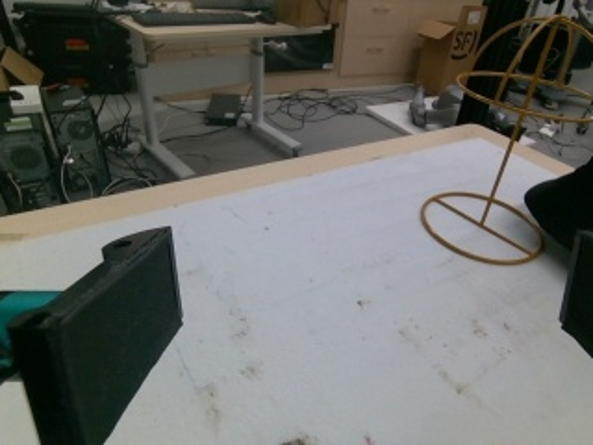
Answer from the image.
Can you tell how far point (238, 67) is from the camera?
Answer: Its depth is about 2.090 m.
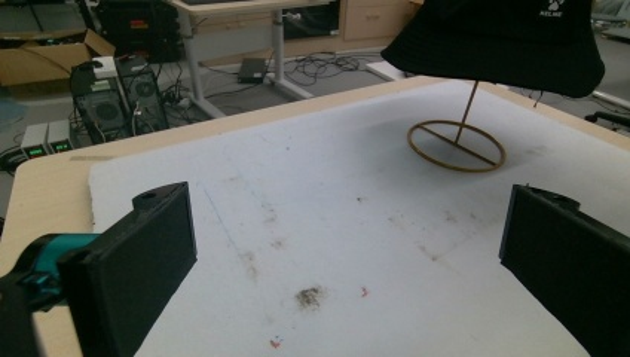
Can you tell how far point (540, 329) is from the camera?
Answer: Its depth is about 0.296 m.
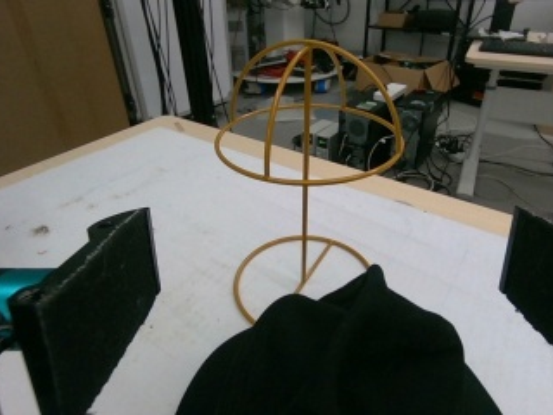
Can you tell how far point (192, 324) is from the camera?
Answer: Its depth is about 0.385 m.
